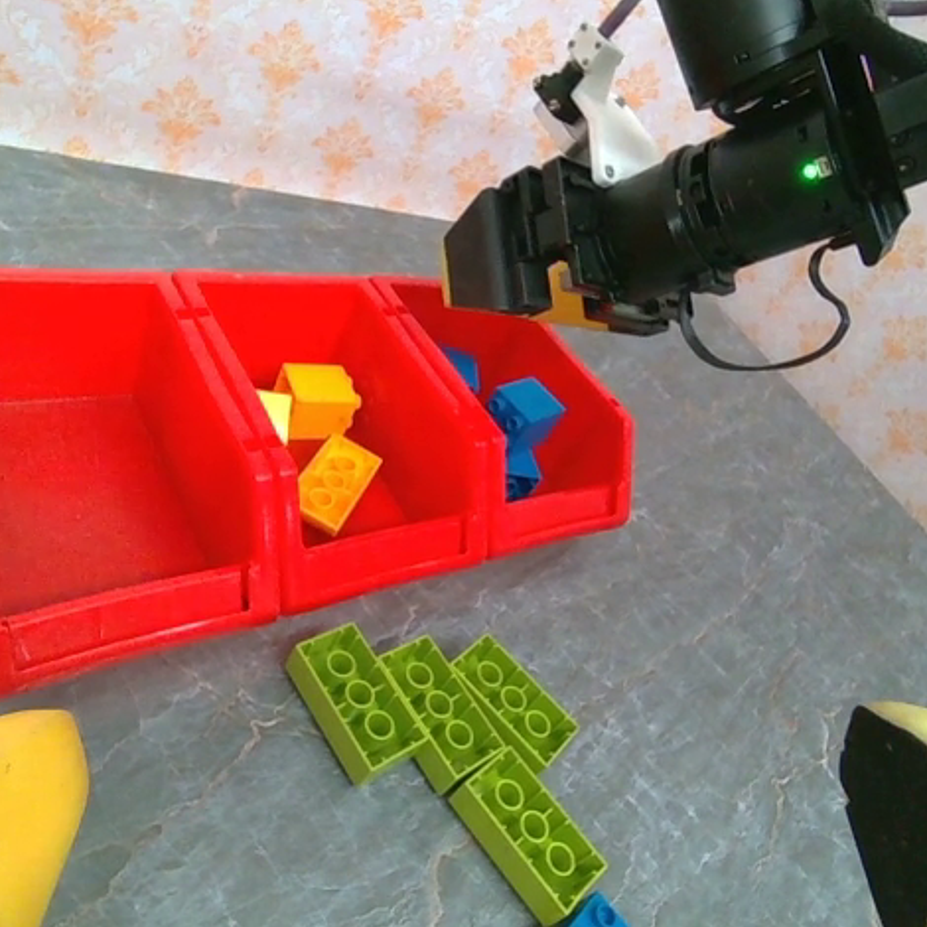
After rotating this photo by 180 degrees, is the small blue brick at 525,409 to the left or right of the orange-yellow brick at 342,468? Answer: Left.
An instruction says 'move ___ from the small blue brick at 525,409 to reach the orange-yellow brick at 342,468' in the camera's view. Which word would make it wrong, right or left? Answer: Right.
